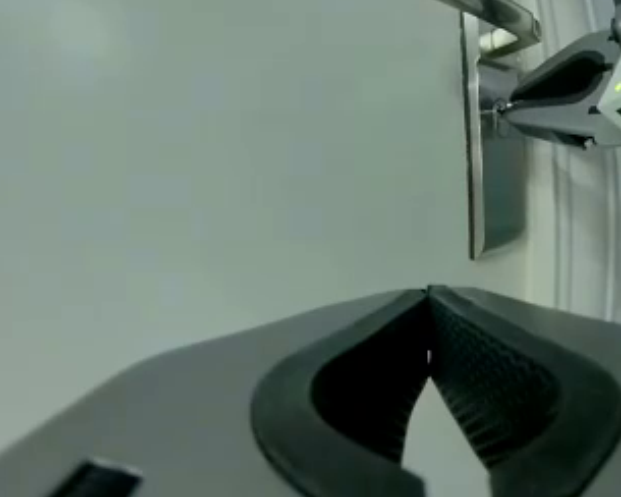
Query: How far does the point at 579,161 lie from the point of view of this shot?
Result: 226 millimeters
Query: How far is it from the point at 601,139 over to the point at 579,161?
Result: 160 millimeters
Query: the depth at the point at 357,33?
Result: 182 millimeters
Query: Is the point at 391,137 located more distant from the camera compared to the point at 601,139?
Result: yes
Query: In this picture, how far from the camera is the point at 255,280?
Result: 201 millimeters
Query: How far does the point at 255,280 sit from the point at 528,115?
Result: 223 millimeters
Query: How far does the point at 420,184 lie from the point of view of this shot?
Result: 220 millimeters
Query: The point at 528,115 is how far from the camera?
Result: 172 millimeters
